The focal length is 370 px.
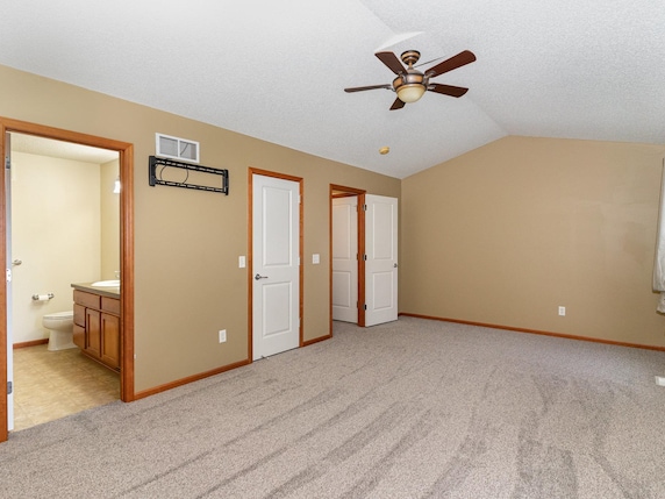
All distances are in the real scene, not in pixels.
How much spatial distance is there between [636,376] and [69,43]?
531cm

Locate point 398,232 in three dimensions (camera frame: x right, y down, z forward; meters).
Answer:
(1.12, -0.30, 6.29)

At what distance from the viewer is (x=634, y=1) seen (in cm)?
195

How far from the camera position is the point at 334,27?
2.54m

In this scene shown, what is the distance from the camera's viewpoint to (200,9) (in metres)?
2.21

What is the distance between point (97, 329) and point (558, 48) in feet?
15.4

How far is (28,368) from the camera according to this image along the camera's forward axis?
3.86 m

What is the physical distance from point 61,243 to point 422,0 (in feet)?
16.9

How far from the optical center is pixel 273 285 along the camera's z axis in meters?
4.28

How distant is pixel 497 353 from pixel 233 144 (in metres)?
3.71

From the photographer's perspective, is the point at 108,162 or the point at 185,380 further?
the point at 108,162

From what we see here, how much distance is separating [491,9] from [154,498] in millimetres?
3317

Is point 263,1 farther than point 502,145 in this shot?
No

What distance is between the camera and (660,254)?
382 cm

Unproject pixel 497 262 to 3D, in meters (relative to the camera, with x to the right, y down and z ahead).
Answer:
(2.46, 0.19, 5.51)

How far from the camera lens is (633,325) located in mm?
4542

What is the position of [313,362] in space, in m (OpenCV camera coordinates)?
(-0.20, 1.21, 3.99)

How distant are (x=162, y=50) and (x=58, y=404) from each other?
9.19 ft

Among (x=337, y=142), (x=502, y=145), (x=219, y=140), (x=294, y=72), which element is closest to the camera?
(x=294, y=72)

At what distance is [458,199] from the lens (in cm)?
585

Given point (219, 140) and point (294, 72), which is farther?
point (219, 140)

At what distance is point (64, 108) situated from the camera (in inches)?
104

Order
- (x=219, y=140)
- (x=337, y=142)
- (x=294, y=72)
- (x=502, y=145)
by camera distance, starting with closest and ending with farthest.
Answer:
(x=294, y=72) < (x=219, y=140) < (x=337, y=142) < (x=502, y=145)
